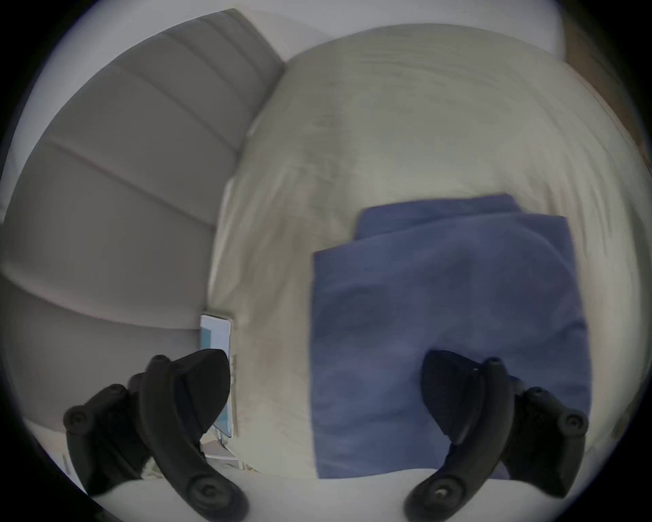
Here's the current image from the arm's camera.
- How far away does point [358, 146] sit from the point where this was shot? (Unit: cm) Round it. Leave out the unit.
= 21
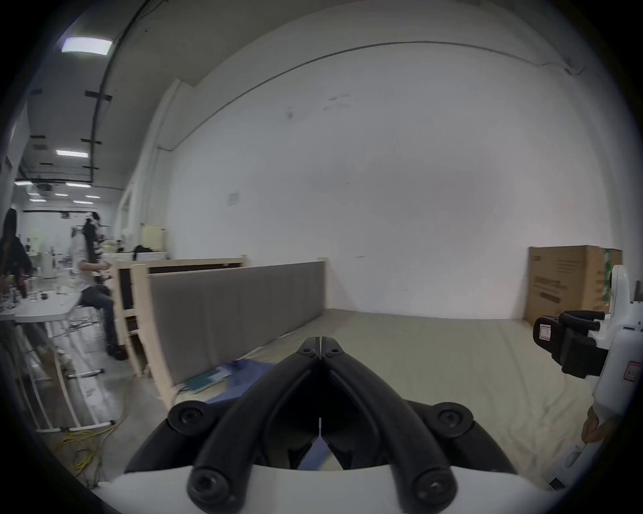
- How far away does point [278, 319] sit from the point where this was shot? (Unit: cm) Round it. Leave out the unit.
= 88
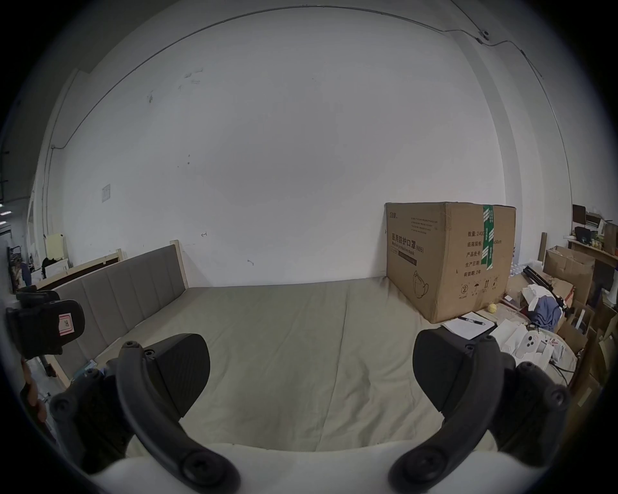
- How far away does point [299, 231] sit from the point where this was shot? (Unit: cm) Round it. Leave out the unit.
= 117
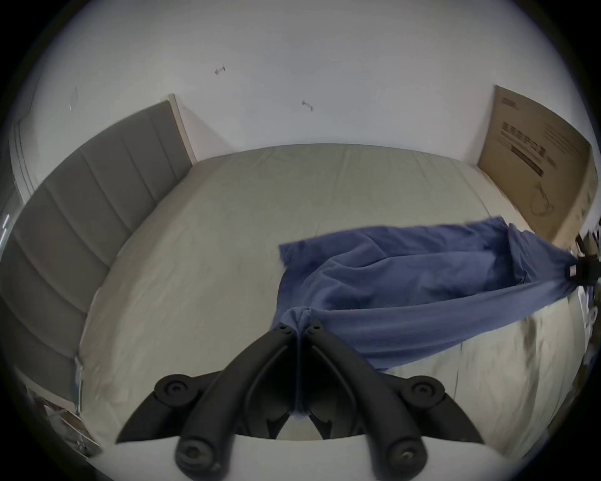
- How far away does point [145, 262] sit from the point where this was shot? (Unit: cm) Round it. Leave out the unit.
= 32
